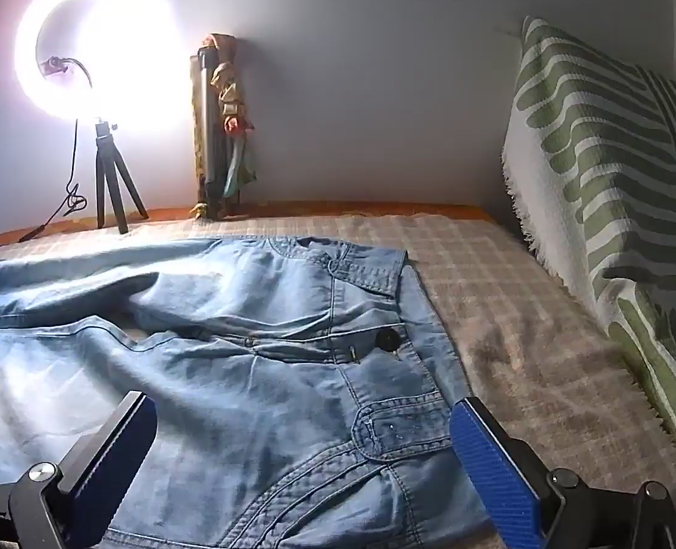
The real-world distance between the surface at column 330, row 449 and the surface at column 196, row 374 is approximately 149 mm.
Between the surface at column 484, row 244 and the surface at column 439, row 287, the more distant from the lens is the surface at column 484, row 244.
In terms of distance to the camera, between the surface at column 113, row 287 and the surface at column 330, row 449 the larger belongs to the surface at column 113, row 287.
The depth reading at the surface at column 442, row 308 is 442 mm.
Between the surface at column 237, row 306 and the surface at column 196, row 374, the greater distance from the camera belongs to the surface at column 237, row 306.
